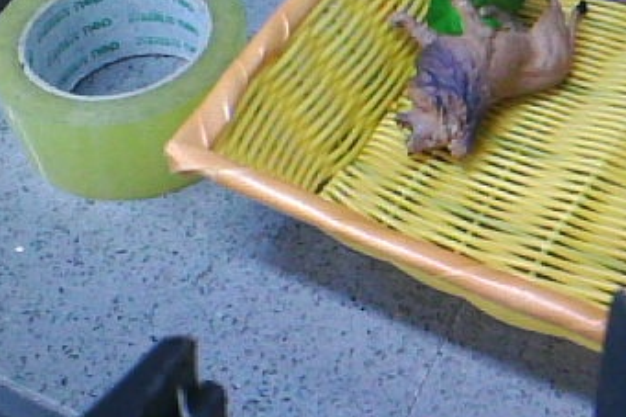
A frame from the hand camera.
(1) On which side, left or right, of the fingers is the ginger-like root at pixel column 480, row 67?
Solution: Right.
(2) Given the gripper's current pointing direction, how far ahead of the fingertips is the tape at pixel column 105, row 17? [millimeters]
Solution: It's 327 millimeters.
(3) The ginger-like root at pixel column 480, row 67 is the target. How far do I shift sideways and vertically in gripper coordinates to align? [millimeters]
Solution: It's 35 millimeters right and 33 millimeters down in the gripper's frame.
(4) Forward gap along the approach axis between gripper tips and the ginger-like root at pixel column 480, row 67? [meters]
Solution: It's 0.279 meters.
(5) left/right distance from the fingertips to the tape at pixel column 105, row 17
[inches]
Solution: Something like 5.5 inches left.
